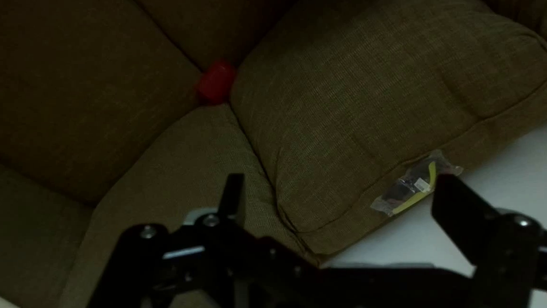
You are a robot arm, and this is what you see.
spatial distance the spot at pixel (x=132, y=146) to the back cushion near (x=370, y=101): 631 mm
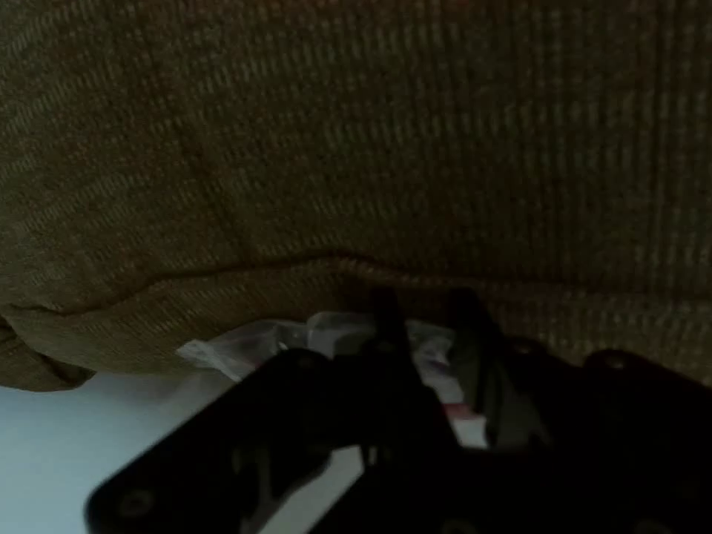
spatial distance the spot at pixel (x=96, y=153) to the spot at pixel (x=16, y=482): 406 mm
